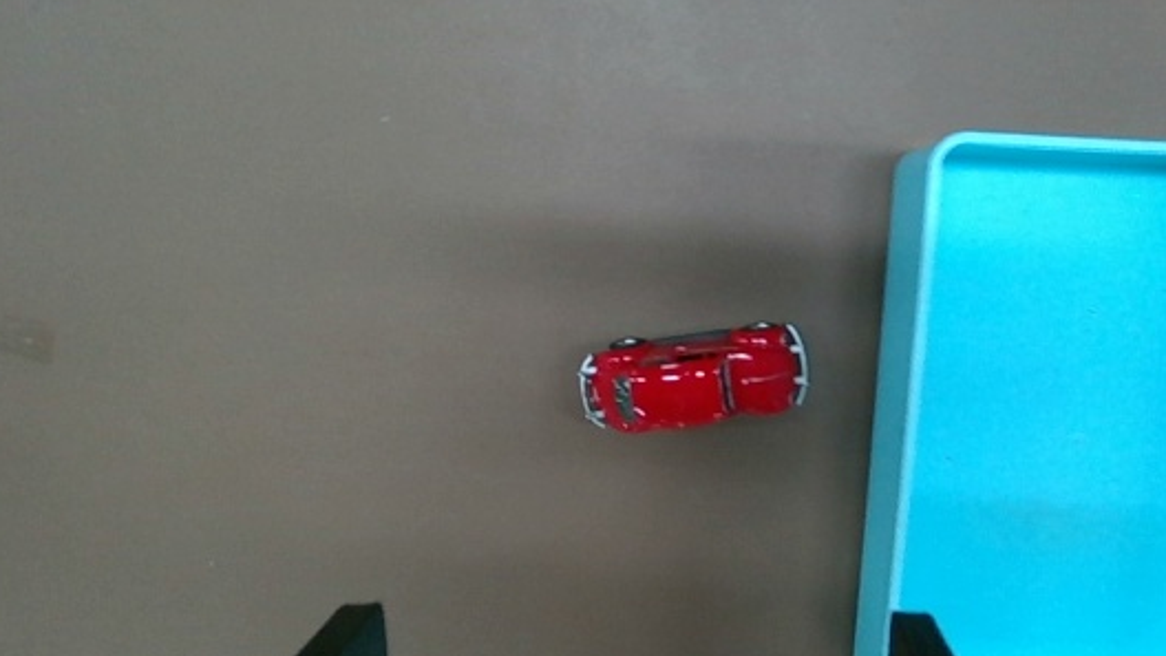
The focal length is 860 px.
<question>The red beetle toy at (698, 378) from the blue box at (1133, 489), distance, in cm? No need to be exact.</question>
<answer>25 cm</answer>
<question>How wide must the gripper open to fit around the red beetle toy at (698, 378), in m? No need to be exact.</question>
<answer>0.05 m</answer>
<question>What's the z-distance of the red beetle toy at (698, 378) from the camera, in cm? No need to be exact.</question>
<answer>42 cm</answer>
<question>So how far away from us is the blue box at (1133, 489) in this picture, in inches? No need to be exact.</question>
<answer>18 in</answer>
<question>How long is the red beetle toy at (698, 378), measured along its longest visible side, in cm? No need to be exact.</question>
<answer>12 cm</answer>
